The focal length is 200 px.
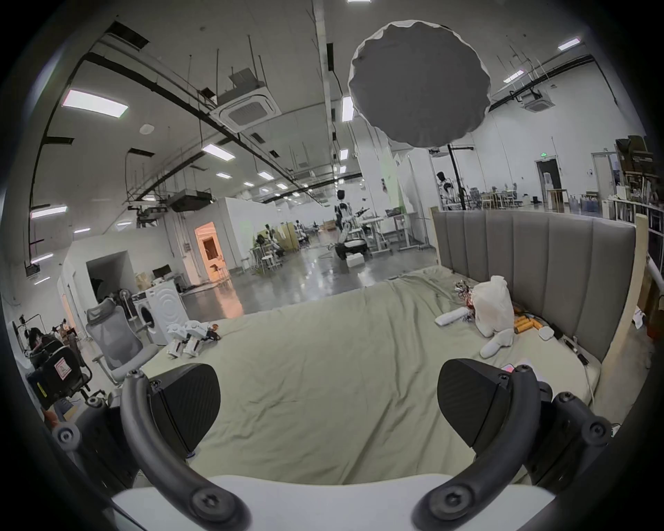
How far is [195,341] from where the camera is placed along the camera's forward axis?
875mm

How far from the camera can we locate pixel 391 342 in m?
0.641

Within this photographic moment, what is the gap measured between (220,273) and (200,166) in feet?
15.756

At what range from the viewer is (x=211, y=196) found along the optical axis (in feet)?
22.004

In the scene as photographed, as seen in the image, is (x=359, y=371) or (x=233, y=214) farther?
(x=233, y=214)

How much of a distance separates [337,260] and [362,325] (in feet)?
12.681

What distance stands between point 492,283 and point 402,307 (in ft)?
1.429

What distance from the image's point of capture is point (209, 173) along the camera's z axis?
7.167 meters

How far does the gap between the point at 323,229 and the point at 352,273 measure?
15.826ft

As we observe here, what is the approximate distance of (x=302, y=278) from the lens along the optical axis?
3955mm

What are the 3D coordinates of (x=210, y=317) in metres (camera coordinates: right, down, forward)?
(-2.165, 0.921, 2.989)

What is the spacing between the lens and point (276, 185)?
7.603 metres

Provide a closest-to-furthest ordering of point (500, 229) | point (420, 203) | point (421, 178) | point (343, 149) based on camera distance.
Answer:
point (500, 229)
point (421, 178)
point (420, 203)
point (343, 149)

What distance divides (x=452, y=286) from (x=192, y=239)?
29.556 feet

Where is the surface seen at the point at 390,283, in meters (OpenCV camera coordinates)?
(0.351, 0.106, 1.150)

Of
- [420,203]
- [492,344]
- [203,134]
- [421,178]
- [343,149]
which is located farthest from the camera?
[343,149]

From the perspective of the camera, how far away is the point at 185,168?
5.979 meters

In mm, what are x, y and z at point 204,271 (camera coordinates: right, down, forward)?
(-5421, 232, 7198)

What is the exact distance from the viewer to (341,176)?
7.712 meters

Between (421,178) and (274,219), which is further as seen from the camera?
(274,219)

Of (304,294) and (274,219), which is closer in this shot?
(304,294)

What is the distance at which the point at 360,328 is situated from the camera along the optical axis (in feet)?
2.568

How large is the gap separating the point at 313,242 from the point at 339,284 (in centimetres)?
502.1
